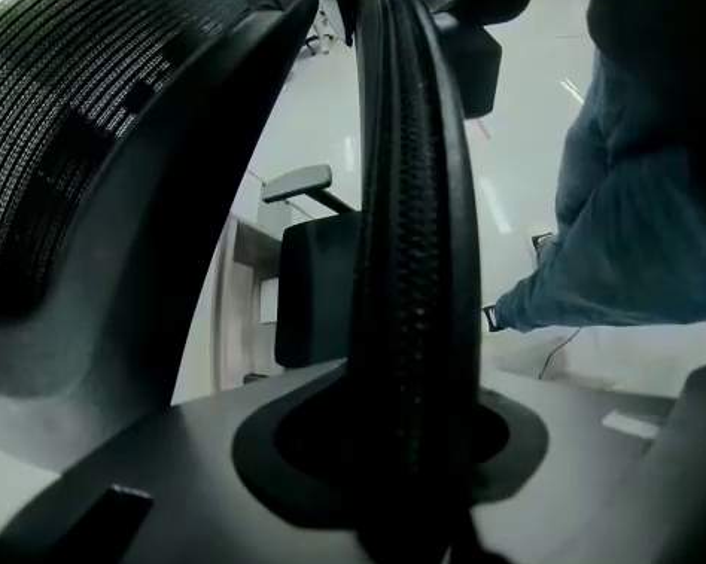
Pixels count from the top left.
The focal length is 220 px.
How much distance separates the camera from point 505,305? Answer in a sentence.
Point 505,305 sits 731 mm from the camera.
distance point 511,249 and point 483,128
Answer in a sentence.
Measured in 3D, the distance from point 511,249 to point 483,128 is 787 mm.
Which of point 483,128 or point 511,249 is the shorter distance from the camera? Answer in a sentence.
Between point 511,249 and point 483,128, the nearer to the camera turns out to be point 511,249.
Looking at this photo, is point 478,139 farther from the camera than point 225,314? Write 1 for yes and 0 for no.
1
